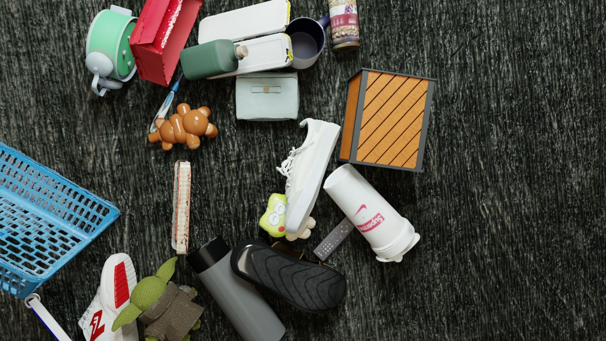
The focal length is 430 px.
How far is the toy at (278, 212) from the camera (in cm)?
90.1
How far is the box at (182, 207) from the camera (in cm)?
87.1
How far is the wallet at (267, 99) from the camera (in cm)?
88.2
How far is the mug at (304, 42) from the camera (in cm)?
85.6
